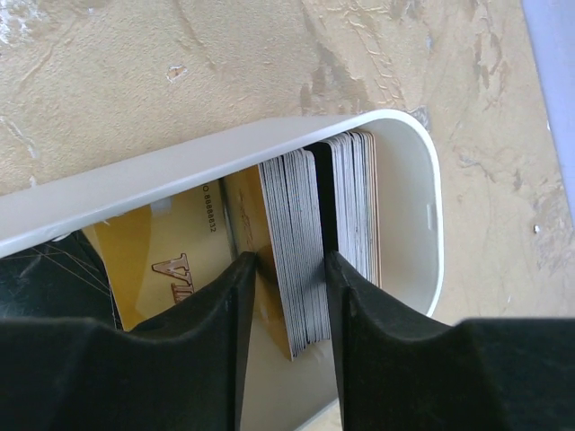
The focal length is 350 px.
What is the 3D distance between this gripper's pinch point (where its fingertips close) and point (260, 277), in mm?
15

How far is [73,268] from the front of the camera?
14.1cm

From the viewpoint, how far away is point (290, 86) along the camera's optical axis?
182 millimetres

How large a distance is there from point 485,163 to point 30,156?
12.33 inches

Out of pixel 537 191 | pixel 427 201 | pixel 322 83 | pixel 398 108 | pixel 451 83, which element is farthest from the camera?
pixel 537 191

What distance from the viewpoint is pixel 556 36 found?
1.001ft

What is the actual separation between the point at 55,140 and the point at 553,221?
0.479 meters

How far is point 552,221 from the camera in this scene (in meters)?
0.403

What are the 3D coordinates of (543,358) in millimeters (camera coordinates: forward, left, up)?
(32, -23, -13)

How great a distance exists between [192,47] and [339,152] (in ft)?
0.266

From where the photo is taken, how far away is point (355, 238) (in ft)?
0.490

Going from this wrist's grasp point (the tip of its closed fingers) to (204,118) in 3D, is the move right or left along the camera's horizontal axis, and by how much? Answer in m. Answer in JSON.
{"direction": "left", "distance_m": 0.040}

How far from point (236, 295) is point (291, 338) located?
6.0 cm

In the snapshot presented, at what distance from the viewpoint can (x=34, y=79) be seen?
0.411 ft

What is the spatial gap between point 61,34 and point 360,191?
12.6cm

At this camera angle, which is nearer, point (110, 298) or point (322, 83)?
point (110, 298)

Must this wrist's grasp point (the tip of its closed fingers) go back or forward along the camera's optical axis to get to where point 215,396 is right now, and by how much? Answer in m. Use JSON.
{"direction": "back", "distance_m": 0.085}

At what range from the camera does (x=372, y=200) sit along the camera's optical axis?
0.491 ft

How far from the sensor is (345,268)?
0.393 ft

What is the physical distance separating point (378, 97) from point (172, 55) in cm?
12.5

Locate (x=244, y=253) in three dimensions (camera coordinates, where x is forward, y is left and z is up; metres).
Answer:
(0.137, 0.019, -0.013)

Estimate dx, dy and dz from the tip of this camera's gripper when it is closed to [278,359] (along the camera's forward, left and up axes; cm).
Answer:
(0.3, 0.6, -4.5)

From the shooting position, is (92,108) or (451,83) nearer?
(92,108)

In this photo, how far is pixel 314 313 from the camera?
0.149 metres

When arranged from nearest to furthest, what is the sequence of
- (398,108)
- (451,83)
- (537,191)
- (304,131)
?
(304,131), (398,108), (451,83), (537,191)

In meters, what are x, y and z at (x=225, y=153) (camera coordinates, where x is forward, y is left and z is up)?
(0.112, 0.022, 0.021)

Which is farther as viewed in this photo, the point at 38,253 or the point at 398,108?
the point at 398,108
